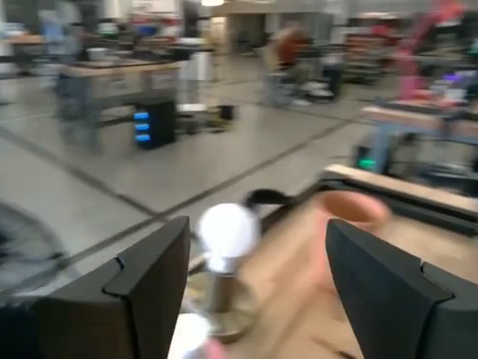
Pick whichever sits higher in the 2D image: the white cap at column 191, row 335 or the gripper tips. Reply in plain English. The gripper tips are higher in the 2D image.
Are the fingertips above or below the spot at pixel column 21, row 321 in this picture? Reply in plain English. The fingertips appear above the spot at pixel column 21, row 321 in the picture.
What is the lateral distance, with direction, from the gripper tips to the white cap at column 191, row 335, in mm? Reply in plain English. Compared with the fingertips, the white cap at column 191, row 335 sits off to the side by 33 mm to the left.
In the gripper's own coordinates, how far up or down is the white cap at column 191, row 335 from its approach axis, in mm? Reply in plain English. In the gripper frame, the vertical correction needed to align with the white cap at column 191, row 335 is 90 mm down.
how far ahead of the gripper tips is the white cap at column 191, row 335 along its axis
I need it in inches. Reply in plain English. The white cap at column 191, row 335 lies ahead of the gripper tips, along the gripper axis, by 1.8 in.
